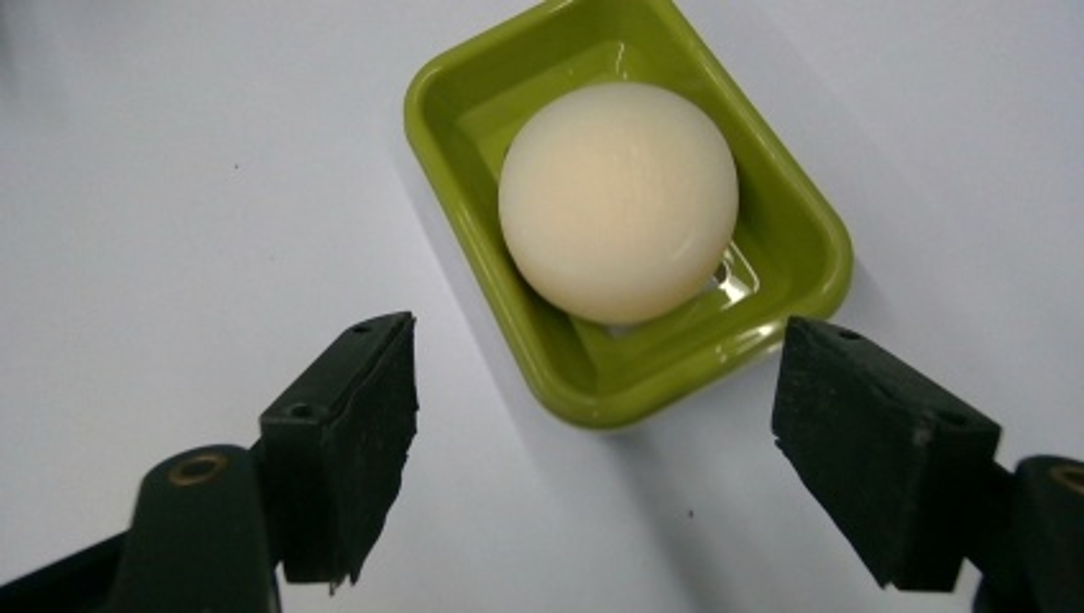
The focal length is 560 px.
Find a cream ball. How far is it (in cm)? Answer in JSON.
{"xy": [619, 200], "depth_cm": 14.6}
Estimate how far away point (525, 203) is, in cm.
15.2
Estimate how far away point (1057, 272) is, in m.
0.169
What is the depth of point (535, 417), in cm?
17.7
